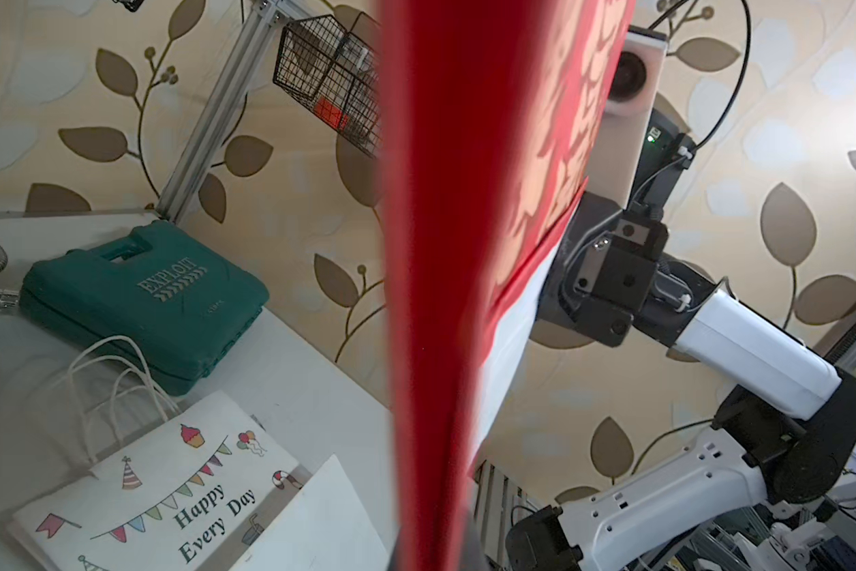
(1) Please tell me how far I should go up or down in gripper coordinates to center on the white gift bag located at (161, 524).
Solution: down 247 mm
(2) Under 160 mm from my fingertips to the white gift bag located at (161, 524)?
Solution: no
